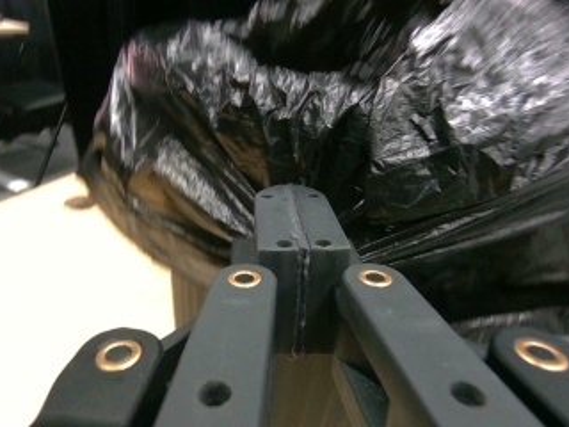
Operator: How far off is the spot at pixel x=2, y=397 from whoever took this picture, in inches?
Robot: 11.1 inches.
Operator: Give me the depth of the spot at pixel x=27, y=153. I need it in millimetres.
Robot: 2050 millimetres.
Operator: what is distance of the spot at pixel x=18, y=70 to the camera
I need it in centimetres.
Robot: 196.6 centimetres.
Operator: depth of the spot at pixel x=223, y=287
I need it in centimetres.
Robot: 7.1 centimetres.
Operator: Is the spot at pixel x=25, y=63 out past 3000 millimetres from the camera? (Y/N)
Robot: N.
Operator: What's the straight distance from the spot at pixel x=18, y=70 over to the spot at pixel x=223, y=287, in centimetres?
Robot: 249.7 centimetres.
